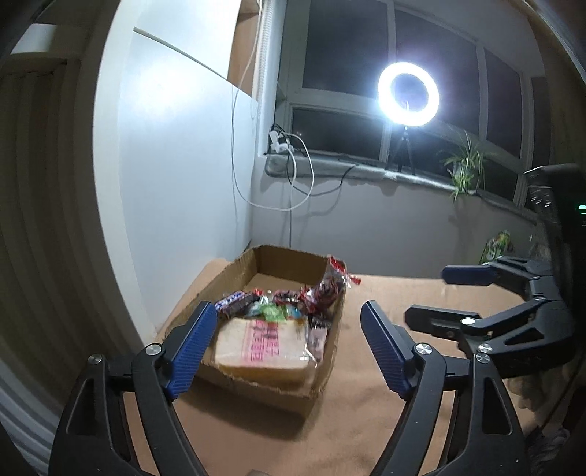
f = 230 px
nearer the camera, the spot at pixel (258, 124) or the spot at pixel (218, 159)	the spot at pixel (218, 159)
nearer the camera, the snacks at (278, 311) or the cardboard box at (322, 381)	the cardboard box
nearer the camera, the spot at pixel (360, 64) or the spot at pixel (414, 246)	the spot at pixel (414, 246)
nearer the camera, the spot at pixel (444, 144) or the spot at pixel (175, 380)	the spot at pixel (175, 380)
